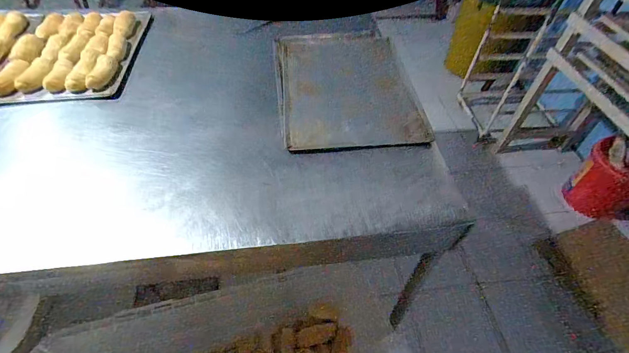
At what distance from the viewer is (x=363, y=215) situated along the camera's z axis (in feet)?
2.049

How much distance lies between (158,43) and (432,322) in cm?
106.1

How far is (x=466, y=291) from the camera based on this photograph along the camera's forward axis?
692 millimetres

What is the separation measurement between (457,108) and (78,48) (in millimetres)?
2034

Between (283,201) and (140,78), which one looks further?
(140,78)

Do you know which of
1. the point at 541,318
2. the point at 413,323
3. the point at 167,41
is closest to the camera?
the point at 541,318

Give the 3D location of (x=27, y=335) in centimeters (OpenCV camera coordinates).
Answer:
(-63.0, 35.0, 73.0)

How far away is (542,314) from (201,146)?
73.6cm

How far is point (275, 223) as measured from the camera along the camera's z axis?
2.036 ft

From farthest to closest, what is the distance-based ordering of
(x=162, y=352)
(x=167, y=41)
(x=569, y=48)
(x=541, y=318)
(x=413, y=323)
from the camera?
(x=569, y=48) → (x=167, y=41) → (x=162, y=352) → (x=413, y=323) → (x=541, y=318)

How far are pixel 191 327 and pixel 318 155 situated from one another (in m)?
0.596

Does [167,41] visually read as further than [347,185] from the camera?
Yes

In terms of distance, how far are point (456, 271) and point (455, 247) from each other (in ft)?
0.164

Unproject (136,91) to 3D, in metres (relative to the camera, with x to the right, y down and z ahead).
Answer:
(-0.467, -0.223, 0.875)

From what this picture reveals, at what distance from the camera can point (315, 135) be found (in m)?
0.759

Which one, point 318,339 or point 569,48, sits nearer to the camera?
point 318,339

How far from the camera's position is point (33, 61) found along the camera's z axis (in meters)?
0.892

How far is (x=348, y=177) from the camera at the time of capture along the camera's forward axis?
2.261ft

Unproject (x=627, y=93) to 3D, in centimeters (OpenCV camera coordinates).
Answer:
(122.1, -32.3, 129.8)

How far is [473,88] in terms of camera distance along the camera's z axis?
2.211 metres

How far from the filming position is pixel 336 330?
0.875m

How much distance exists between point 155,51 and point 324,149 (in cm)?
61.8

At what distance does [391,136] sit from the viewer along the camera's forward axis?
748 millimetres
